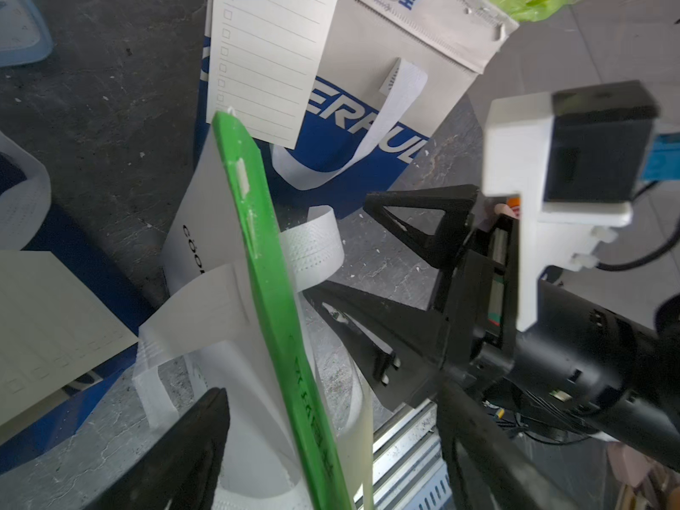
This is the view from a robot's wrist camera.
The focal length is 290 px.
**Is the blue clock leftward or rightward of the gripper?**
Left

**Which side of the fingers is the lined receipt at <269, 36> on, and how far over? I need it in cm.**
4.0 centimeters to the left

**How far away from the viewer does the blue clock sit? I need it in cm.**
25.8 centimeters

**if the hand moves 12 centimeters straight ahead, does it still fall short of the lined receipt at <269, 36>
Yes or no?**
Yes

**In camera terms, does the TCP go up or down to point at the blue clock?**
Up

